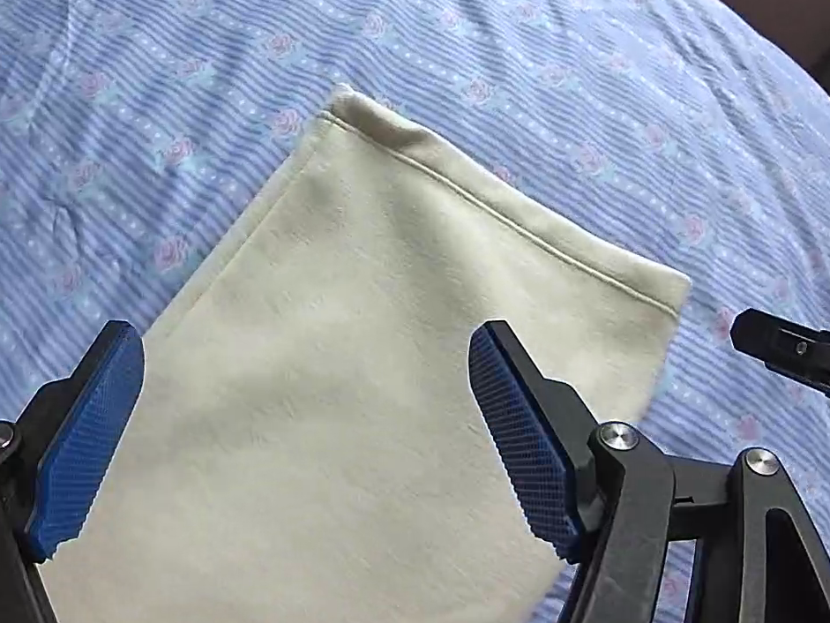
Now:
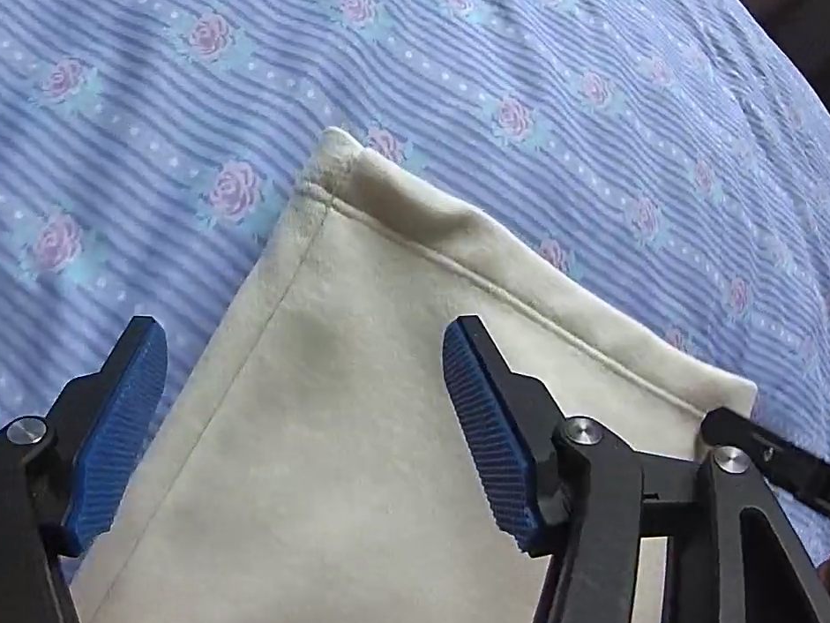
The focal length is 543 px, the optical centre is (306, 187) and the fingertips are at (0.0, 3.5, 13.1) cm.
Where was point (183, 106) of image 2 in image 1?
[260, 82]
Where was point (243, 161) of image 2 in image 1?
[293, 108]
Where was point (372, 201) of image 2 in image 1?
[358, 120]
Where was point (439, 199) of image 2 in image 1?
[402, 122]
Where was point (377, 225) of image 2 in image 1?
[362, 134]
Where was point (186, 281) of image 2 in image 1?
[251, 167]
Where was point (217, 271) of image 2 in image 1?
[268, 162]
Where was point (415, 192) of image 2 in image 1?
[383, 115]
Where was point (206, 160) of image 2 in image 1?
[271, 109]
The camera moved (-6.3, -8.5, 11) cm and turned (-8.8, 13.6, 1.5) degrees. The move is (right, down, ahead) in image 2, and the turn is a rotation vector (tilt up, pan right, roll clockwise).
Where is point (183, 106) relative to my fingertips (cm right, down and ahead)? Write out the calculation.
In image 1: (260, 82)
Lens distortion: small
With the camera's turn undone = (260, 82) rotated by (8.8, -13.6, -1.5) degrees = (115, -13)
Parallax in y = -13 - 106 = -119 px
Pixels from centre = -13 - 187 = -200 px
Depth = (focal length * move down - pixels from centre * move ahead) / parallax = (543 * (-8.5) - (-200) * 11) / (-119) = (-4615.5 - (-2200)) / (-119) = -2415.5 / (-119) = 20.3 cm
Right of the camera = (x - centre x) * depth / focal length = (183 - 306) * 20.3 / 543 = -4.6 cm
Down from the camera = (y - centre y) * depth / focal length = (106 - 187) * 20.3 / 543 = -3.0 cm
Offset = (right, down, depth) - fingertips = (-4.6, -3.0, 20.3) - (0.0, 3.5, 13.1) = (-4.6, -6.5, 7.2) cm
Between the fingers? no
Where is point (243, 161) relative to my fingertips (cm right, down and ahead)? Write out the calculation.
In image 1: (293, 108)
Lens distortion: small
With the camera's turn undone = (293, 108) rotated by (8.8, -13.6, -1.5) degrees = (154, 17)
Parallax in y = 17 - 161 = -144 px
Pixels from centre = 17 - 187 = -170 px
Depth = (focal length * move down - pixels from centre * move ahead) / parallax = (543 * (-8.5) - (-170) * 11) / (-144) = (-4615.5 - (-1870)) / (-144) = -2745.5 / (-144) = 19.1 cm
Right of the camera = (x - centre x) * depth / focal length = (243 - 306) * 19.1 / 543 = -2.2 cm
Down from the camera = (y - centre y) * depth / focal length = (161 - 187) * 19.1 / 543 = -0.9 cm
Offset = (right, down, depth) - fingertips = (-2.2, -0.9, 19.1) - (0.0, 3.5, 13.1) = (-2.2, -4.4, 6.0) cm
Between the fingers? no
